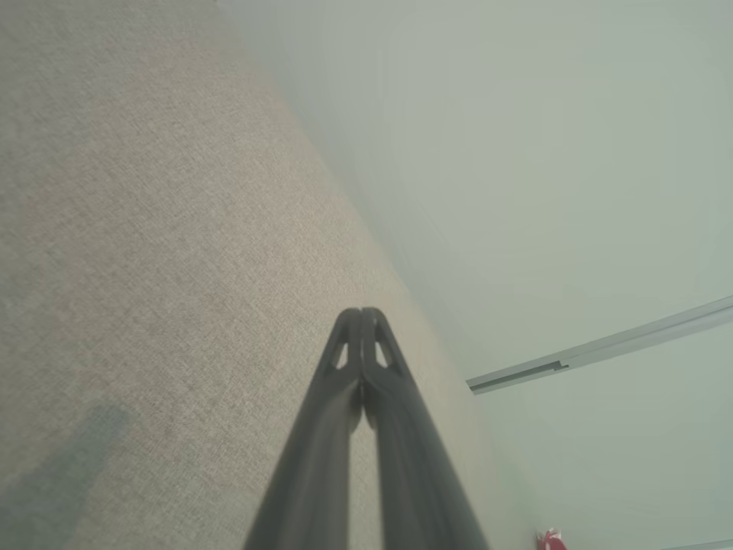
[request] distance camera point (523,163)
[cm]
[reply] 63.4 centimeters
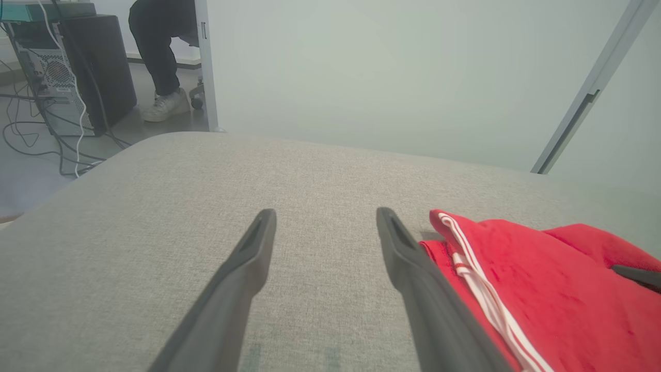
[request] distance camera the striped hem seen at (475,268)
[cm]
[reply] 20.1 centimeters
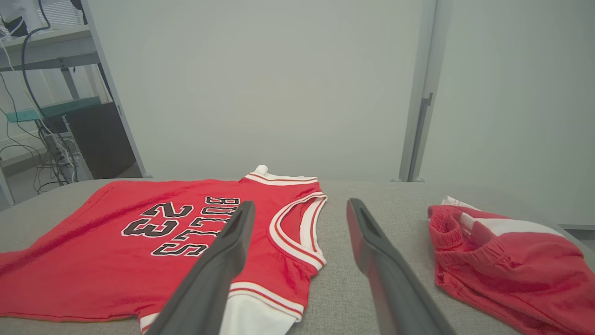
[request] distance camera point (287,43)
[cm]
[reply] 62.1 centimeters
